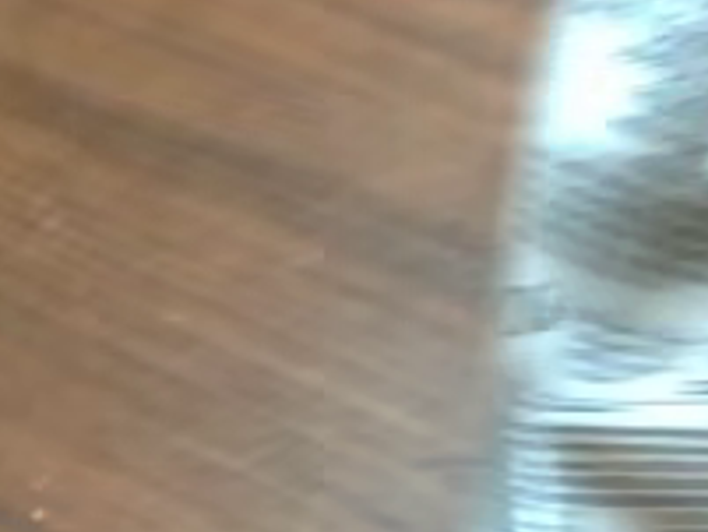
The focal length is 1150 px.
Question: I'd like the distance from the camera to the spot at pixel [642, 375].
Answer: 6.3 inches.

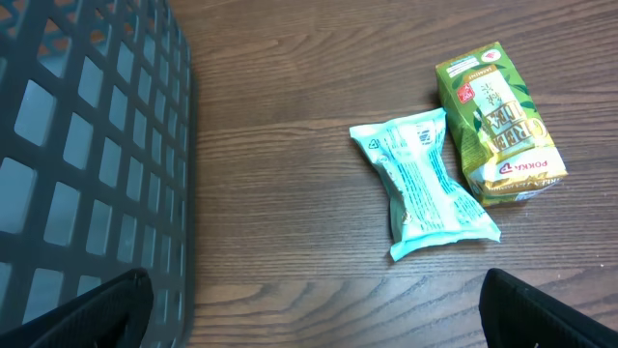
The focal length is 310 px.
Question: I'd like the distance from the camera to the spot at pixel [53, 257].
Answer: 4.8 inches.

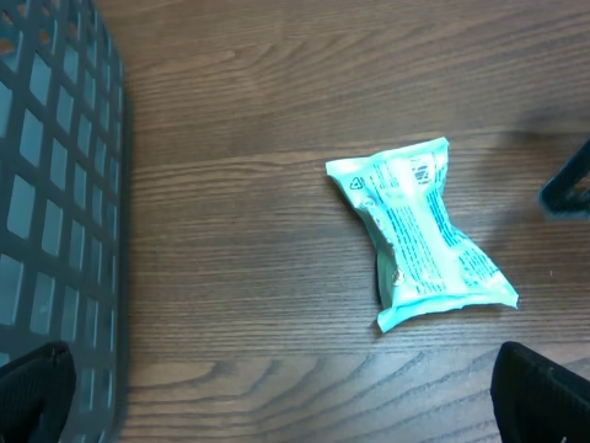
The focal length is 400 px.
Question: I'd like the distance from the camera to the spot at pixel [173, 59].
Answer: 15.1 inches.

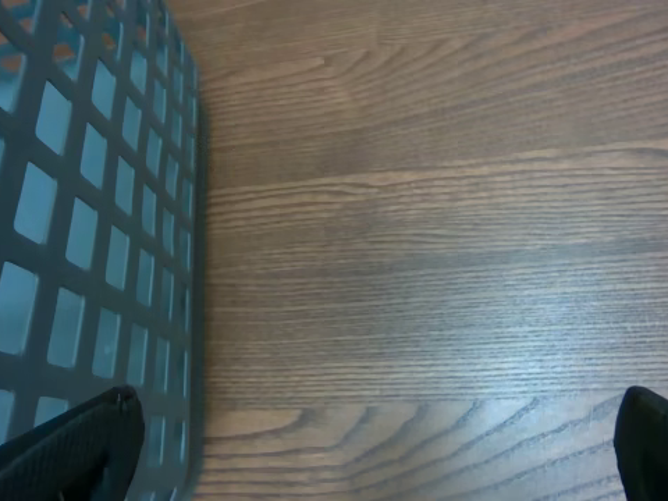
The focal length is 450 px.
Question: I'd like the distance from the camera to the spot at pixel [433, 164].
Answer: 12.5 inches.

